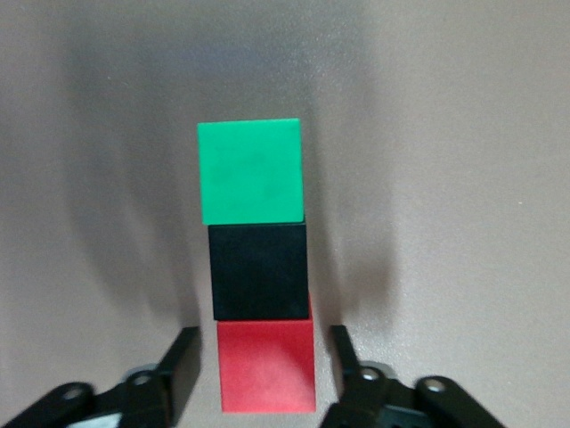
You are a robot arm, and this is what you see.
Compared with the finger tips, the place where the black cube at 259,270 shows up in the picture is higher.
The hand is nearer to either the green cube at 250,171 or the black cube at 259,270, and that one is the black cube.
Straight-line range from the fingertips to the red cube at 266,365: 4.8 centimetres.
